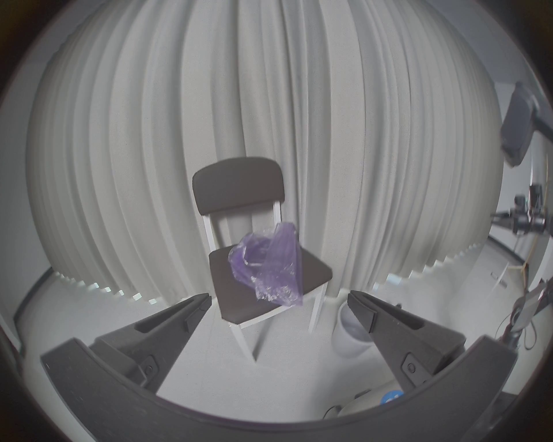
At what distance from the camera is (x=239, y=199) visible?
23.92 inches

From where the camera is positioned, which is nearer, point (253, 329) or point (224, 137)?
point (224, 137)

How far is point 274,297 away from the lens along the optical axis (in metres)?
0.345

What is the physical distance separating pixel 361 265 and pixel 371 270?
8.0 centimetres

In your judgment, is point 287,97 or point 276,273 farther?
point 287,97

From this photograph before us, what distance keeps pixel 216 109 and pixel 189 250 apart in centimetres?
64.6

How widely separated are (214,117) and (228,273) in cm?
60.0

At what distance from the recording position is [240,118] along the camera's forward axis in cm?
56.4

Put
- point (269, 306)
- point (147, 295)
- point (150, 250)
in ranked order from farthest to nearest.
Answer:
1. point (147, 295)
2. point (150, 250)
3. point (269, 306)

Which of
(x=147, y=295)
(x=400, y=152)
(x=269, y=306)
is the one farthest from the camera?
(x=147, y=295)

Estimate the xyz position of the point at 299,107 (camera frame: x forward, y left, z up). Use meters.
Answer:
(0.493, -0.092, 0.451)

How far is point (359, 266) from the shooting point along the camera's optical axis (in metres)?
0.754

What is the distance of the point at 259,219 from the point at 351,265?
589 millimetres

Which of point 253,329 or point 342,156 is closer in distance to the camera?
point 342,156

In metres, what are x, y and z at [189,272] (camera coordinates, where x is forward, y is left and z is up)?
(0.692, 0.453, -0.266)

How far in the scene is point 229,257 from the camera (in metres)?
0.460

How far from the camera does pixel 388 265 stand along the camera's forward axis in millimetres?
821

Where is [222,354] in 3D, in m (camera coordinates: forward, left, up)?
(0.537, 0.258, -0.634)

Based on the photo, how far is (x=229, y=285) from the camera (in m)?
0.436

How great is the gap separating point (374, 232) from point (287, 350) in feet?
2.328

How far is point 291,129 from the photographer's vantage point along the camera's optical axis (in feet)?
1.808

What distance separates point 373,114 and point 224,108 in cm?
63.7

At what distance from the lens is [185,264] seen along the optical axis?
0.664 metres
